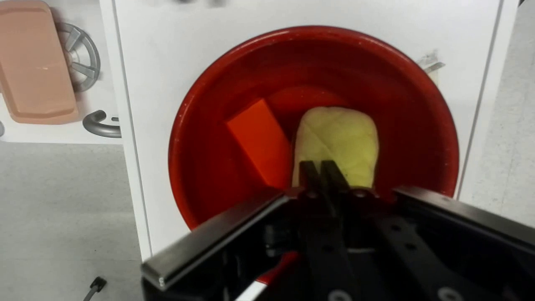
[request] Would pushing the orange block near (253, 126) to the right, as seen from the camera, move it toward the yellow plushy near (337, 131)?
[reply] yes
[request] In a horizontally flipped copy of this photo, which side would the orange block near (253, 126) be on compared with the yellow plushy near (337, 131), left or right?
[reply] right
